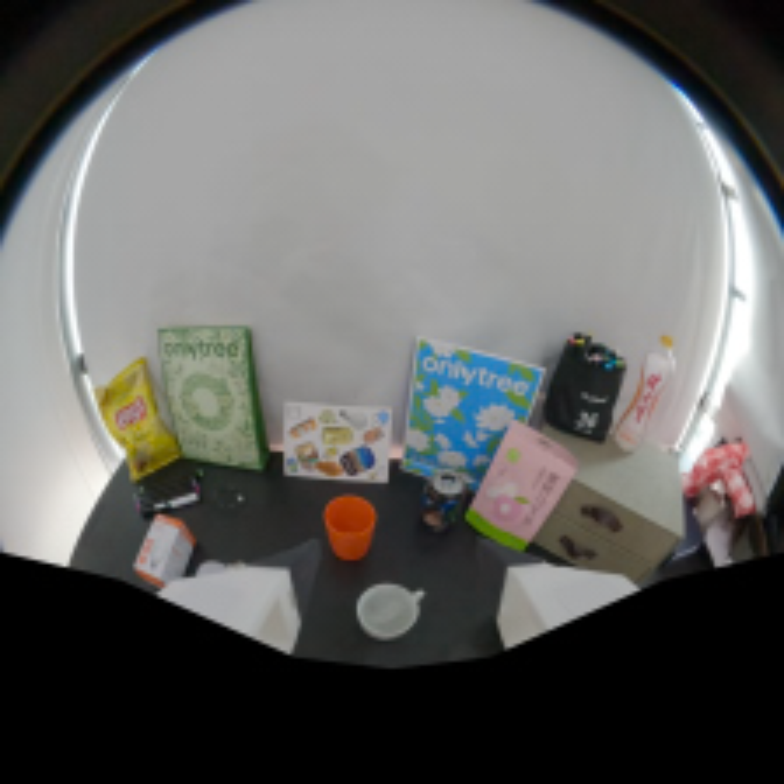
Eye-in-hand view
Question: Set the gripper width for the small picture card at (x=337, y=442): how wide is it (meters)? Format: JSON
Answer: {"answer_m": 0.146}

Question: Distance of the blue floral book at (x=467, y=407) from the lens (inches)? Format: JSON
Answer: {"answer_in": 19.8}

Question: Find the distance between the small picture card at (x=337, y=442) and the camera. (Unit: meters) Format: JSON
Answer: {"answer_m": 0.576}

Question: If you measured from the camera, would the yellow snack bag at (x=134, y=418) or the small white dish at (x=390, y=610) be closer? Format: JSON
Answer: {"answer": "small white dish"}

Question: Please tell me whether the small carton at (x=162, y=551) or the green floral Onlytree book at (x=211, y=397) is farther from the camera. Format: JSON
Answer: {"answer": "green floral Onlytree book"}

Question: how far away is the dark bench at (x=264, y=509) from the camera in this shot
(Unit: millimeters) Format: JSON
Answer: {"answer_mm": 497}

